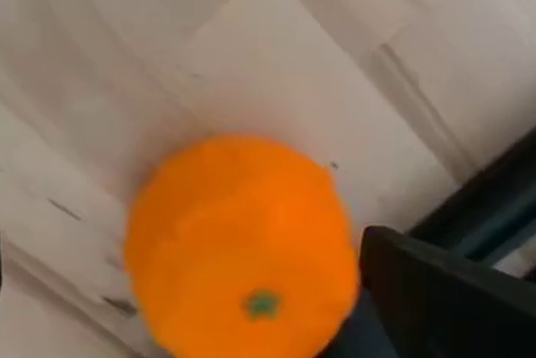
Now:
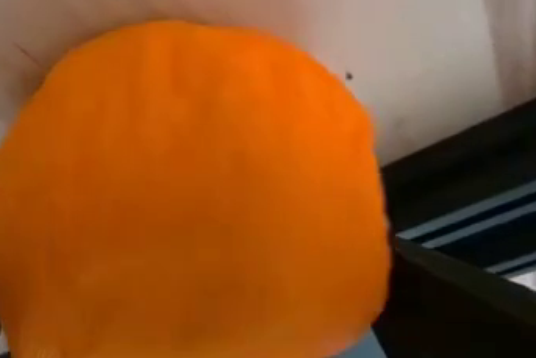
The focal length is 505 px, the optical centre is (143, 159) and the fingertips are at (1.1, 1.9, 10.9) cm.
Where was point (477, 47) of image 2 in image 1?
[413, 144]
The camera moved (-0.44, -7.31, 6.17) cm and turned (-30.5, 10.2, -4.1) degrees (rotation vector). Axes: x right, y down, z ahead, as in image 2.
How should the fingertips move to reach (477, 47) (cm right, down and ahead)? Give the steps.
In image 1: (413, 144)
Lens distortion: small
With the camera's turn undone = (413, 144) rotated by (30.5, -10.2, 4.1) degrees = (348, -125)
Parallax in y = -125 − 47 = -172 px
Pixels from centre = -125 − 159 = -284 px
Depth = (focal length × move down − pixels from centre × move ahead) / parallax = (505 × (-7.31) − (-284) × 6.17) / (-172) = (-3691.55 − (-1752.28)) / (-172) = -1939.27 / (-172) = 11.3 cm
Right of the camera = (x − centre x) × depth / focal length = (477 − 143) × 11.3 / 505 = 7.5 cm
Down from the camera = (y − centre y) × depth / focal length = (47 − 159) × 11.3 / 505 = -2.5 cm
Offset = (right, down, depth) − fingertips = (7.5, -2.5, 11.3) − (1.1, 1.9, 10.9) = (6.4, -4.4, 0.4) cm
Is that point where the fingertips would close? no
